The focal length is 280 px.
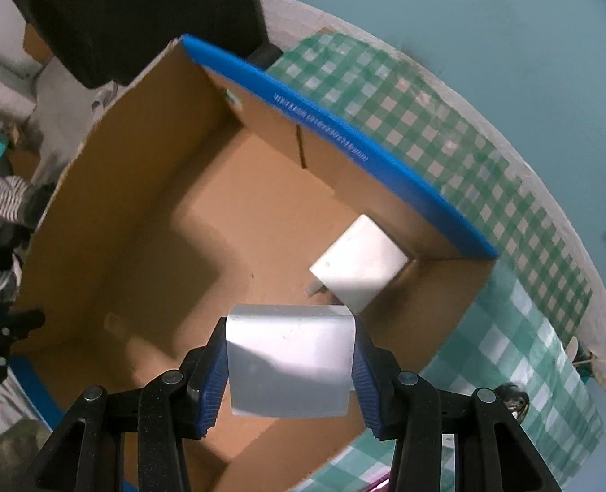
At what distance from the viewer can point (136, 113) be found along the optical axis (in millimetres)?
145

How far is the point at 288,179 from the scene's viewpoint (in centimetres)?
23.1

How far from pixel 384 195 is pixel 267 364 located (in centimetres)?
11.1

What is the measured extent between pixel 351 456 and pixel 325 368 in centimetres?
20.0

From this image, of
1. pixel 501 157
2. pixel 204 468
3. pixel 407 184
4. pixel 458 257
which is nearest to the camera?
pixel 407 184

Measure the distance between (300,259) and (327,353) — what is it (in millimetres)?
133

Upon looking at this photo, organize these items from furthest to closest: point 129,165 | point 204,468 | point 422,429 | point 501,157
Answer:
point 501,157, point 204,468, point 129,165, point 422,429

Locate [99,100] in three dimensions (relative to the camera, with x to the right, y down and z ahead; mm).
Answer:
(-1025, -764, 985)

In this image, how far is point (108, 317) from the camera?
227mm

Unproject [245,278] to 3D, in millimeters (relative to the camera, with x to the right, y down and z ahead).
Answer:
(-48, 27, 226)

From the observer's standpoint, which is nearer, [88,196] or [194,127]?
[88,196]

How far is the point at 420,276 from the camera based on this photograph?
0.189 m

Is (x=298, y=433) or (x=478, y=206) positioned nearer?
(x=298, y=433)

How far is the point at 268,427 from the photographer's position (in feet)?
0.704

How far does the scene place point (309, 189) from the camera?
0.229m

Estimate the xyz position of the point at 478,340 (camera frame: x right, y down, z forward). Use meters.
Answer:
(0.169, 0.088, 0.214)

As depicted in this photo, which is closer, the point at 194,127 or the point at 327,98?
the point at 194,127

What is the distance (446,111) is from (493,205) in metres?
0.251

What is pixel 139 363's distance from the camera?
0.732 feet

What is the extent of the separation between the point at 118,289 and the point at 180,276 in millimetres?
76

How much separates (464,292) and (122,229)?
26.4cm

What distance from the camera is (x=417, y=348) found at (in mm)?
125

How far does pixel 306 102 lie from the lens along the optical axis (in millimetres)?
121
